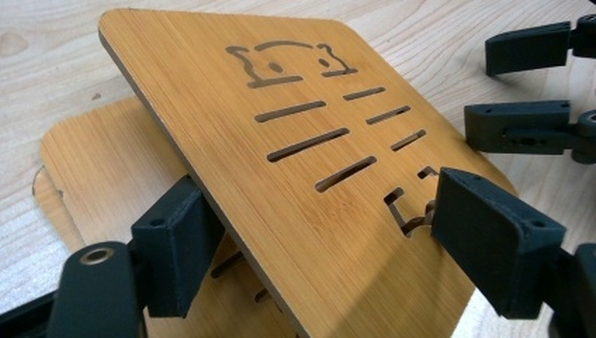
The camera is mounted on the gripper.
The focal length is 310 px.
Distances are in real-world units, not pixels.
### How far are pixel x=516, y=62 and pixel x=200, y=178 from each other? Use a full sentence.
As the crow flies, pixel x=516, y=62 to pixel x=200, y=178 is 205 millimeters.

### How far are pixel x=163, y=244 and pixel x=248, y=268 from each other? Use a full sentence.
As the crow flies, pixel x=163, y=244 to pixel x=248, y=268 is 44 millimeters.

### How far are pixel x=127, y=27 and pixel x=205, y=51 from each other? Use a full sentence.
As the crow flies, pixel x=127, y=27 to pixel x=205, y=51 is 23 millimeters.

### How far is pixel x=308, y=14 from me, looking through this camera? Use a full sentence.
The range from the camera to pixel x=308, y=14 is 191 millimeters.

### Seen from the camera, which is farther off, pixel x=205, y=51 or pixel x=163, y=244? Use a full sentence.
When pixel x=205, y=51 and pixel x=163, y=244 are compared by camera distance, the farther is pixel x=205, y=51.

